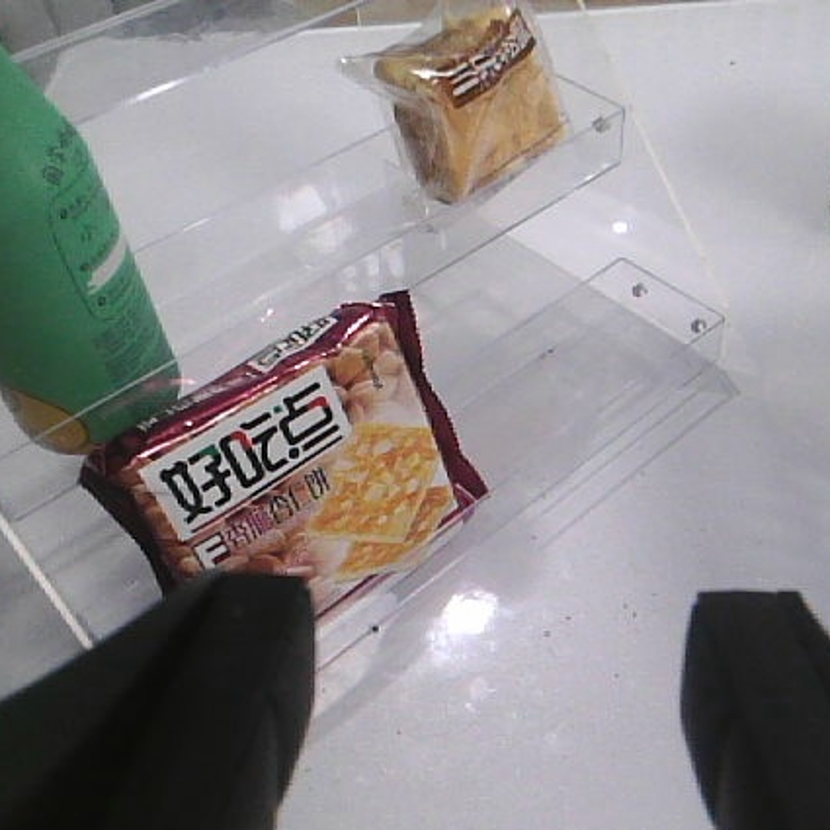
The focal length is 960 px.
Q1. How wide is the red snack pack at (x=313, y=463), so I know how far to open the claw? Give it in mm.
A1. 137 mm

